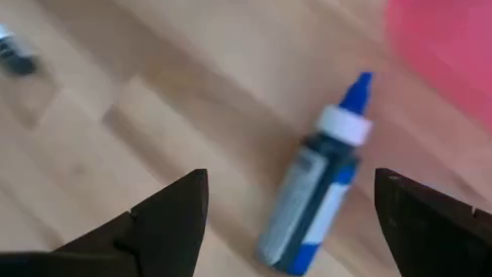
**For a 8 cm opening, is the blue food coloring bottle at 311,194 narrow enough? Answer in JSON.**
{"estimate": true}

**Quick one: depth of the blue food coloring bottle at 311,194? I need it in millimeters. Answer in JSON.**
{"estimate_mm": 175}

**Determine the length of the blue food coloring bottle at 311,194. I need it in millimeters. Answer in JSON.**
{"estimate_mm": 121}

